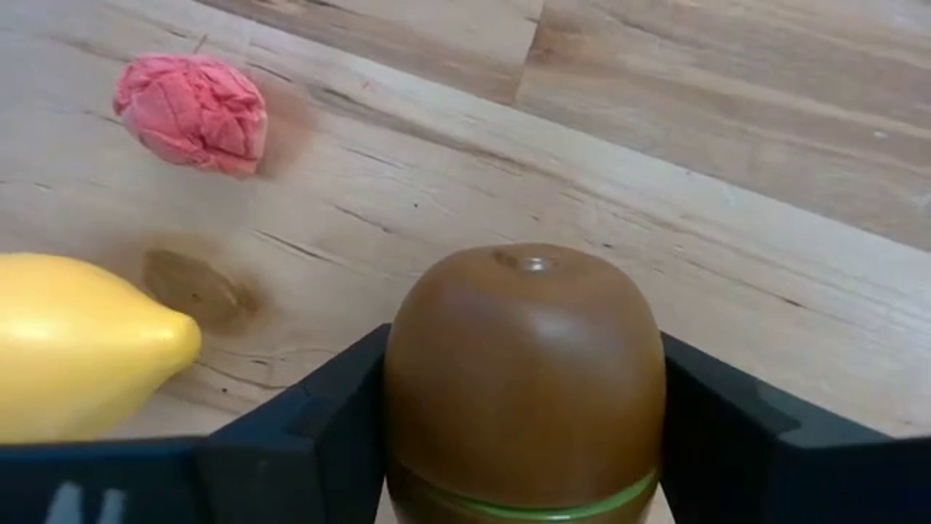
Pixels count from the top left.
the yellow lemon at (95, 342) left or right of hand = left
the yellow lemon at (95, 342) depth value (centimeters) = 9
